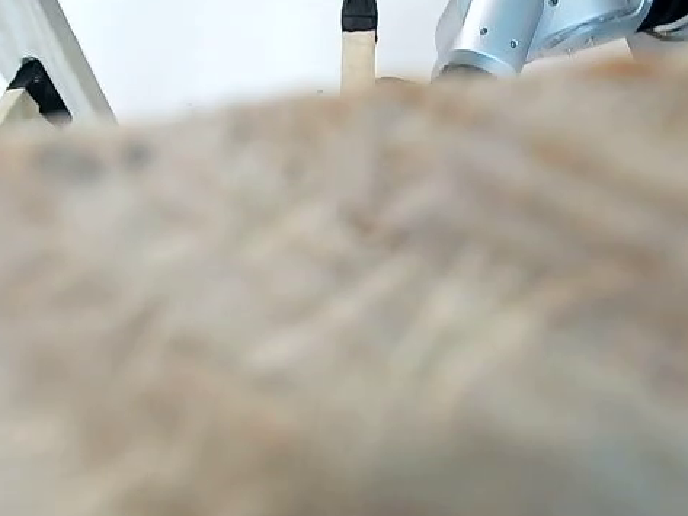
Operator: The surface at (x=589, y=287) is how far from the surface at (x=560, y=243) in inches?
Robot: About 0.5 inches.
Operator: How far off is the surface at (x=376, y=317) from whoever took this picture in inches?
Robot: About 3.3 inches.
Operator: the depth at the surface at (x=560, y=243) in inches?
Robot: About 3.9 inches.
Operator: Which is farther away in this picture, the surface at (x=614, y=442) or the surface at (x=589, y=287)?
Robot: The surface at (x=589, y=287).
